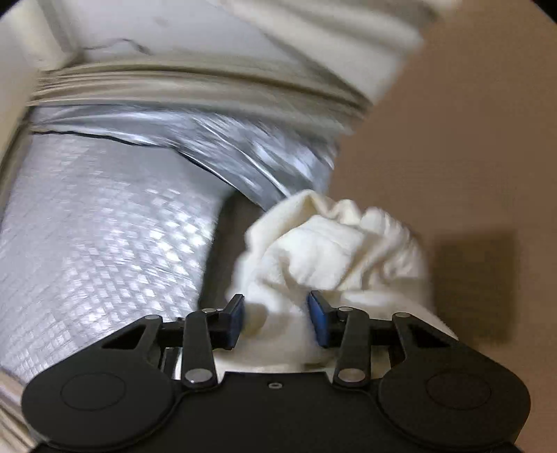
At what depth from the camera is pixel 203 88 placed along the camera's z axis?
939mm

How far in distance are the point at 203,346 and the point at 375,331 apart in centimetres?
5.9

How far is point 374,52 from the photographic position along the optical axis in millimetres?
478

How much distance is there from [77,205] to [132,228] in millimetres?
317

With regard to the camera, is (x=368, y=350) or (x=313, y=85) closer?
(x=368, y=350)

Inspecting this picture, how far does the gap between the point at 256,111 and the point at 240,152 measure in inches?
7.22

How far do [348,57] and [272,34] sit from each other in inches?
8.52

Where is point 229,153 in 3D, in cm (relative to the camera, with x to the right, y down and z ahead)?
(-17.1, -37.3, 102.4)

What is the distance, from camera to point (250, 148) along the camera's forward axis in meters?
1.006

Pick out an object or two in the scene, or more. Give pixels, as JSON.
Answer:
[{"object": "cream fleece garment", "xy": [334, 251]}]

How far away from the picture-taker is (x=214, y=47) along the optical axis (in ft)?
2.969

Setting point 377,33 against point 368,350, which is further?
point 377,33

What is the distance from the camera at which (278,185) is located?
1.016m

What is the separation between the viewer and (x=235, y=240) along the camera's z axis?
1092 mm

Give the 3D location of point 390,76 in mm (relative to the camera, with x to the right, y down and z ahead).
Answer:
(311, -436, 526)

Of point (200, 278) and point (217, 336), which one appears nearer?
point (217, 336)

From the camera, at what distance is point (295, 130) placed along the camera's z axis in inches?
39.04

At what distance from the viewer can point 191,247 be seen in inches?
36.48
